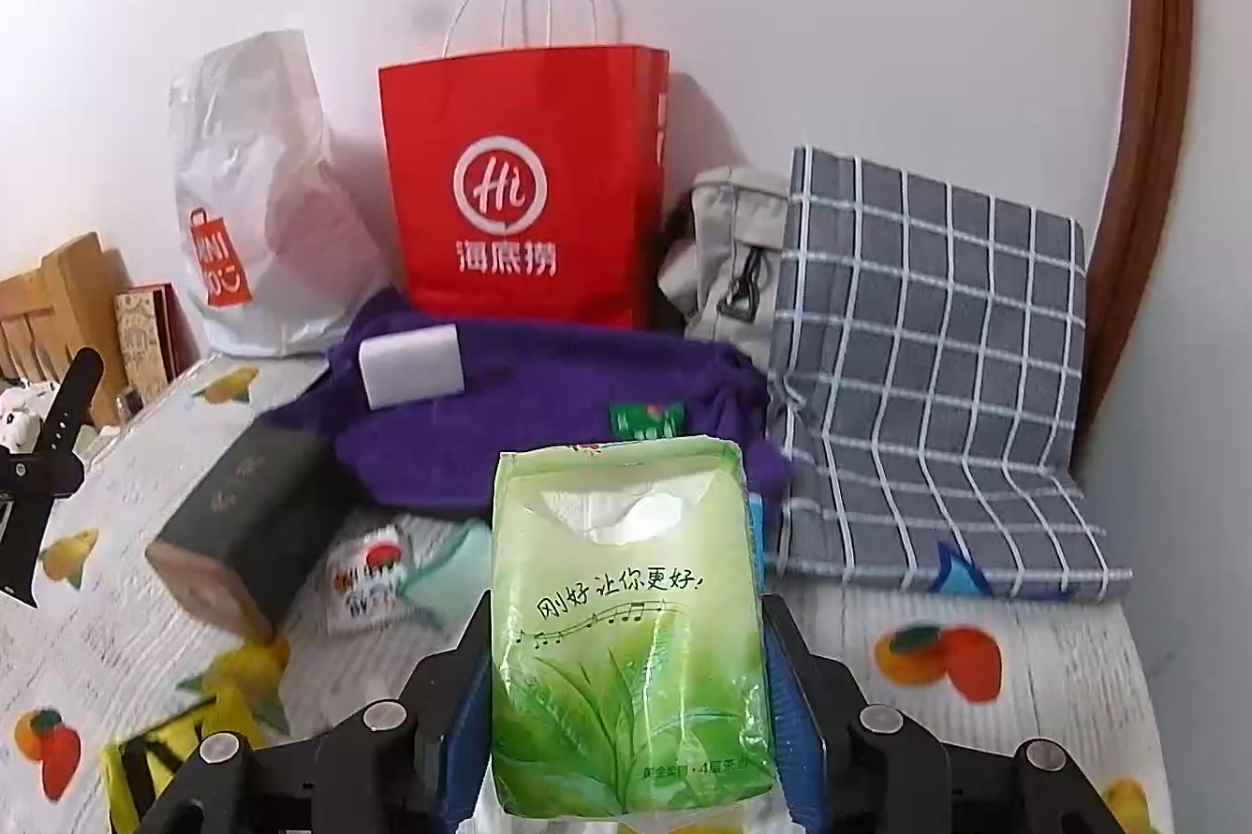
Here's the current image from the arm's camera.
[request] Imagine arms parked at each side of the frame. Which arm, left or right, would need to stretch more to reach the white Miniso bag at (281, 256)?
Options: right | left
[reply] right
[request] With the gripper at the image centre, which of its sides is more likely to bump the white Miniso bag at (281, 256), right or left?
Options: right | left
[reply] left
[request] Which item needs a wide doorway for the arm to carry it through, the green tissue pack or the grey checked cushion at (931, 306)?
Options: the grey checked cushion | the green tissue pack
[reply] the grey checked cushion
